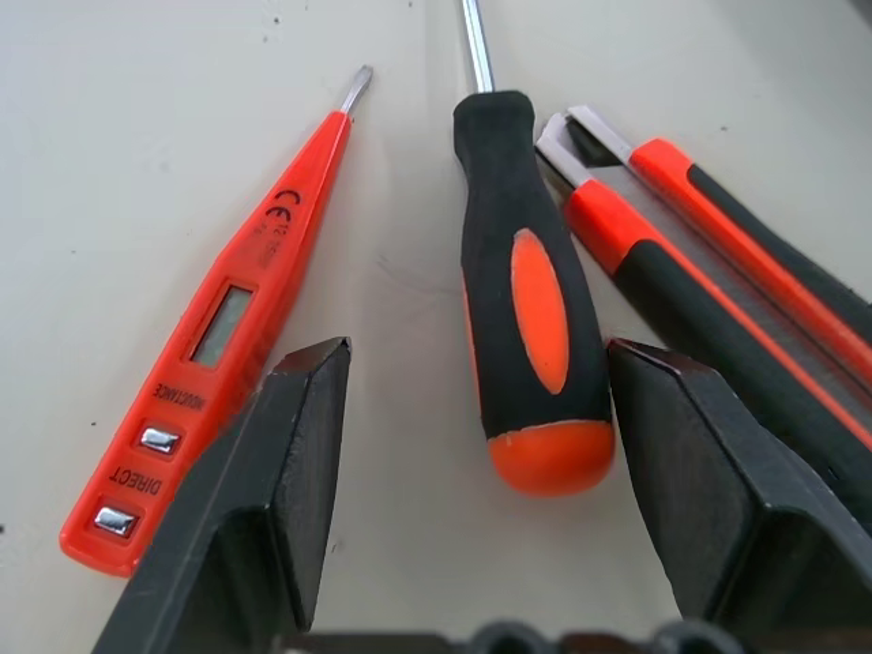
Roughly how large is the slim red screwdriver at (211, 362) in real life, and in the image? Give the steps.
Actual span: about 10.9 cm
Edge pixels: (93, 567), (351, 122)
Span in the image = sqrt((351 - 93)^2 + (567 - 122)^2) = 514 px
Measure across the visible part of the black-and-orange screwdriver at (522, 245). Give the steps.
Actual span: about 2.1 cm
Edge pixels: (463, 255), (570, 238)
Span in the image = sqrt((570 - 463)^2 + (255 - 238)^2) = 108 px
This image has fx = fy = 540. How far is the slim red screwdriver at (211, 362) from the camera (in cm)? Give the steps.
Distance from the camera = focal length * actual span / span in the image = 540 * 10.9 / 514 = 11.5 cm
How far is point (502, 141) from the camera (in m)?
0.113
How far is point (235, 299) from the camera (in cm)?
11.0
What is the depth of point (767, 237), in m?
0.110
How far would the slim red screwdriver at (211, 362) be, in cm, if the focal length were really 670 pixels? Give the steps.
Distance from the camera = focal length * actual span / span in the image = 670 * 10.9 / 514 = 14.2 cm
